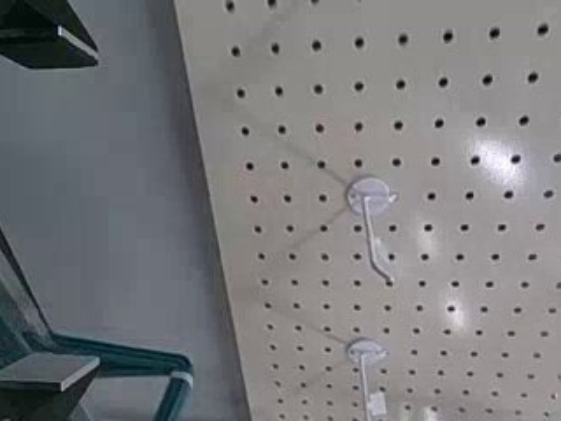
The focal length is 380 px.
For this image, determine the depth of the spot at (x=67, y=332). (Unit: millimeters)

484 millimeters.

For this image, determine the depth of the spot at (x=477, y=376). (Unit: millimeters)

383 millimeters.

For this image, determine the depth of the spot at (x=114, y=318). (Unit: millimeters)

458 millimeters.

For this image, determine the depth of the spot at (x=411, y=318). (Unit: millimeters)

359 millimeters.

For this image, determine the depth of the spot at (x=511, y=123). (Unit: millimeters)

268 millimeters.

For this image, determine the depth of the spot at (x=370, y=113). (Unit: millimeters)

278 millimeters.

